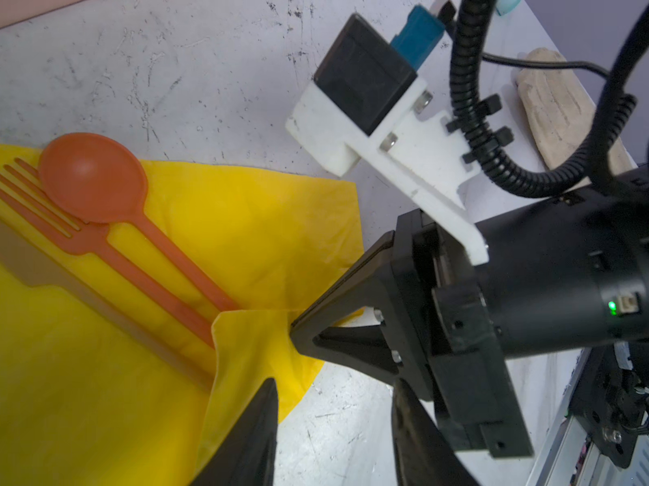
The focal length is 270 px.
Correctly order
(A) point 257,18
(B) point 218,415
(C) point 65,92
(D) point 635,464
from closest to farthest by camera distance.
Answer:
(B) point 218,415, (C) point 65,92, (A) point 257,18, (D) point 635,464

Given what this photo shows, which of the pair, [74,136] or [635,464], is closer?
[74,136]

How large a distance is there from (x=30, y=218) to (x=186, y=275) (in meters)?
0.076

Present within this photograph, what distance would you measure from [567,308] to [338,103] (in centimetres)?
10.3

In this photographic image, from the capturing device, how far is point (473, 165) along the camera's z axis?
4.11 inches

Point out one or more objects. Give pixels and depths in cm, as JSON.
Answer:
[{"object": "tan knife", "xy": [18, 253], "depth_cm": 14.0}]

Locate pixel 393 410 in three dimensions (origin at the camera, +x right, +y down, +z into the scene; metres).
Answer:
(0.024, 0.053, 0.093)

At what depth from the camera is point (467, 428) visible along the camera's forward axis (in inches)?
3.71

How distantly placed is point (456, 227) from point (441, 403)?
63 mm

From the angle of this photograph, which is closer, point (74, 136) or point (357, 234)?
point (74, 136)

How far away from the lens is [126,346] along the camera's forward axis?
0.478ft

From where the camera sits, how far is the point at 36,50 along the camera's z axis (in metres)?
0.163

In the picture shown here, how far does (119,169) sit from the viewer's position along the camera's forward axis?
151 mm

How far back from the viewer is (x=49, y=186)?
139 millimetres

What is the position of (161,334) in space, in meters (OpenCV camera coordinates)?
(-0.087, 0.046, 0.152)

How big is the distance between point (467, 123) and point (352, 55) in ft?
0.156

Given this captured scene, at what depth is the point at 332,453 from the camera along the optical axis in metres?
0.168

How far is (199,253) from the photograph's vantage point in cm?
16.5
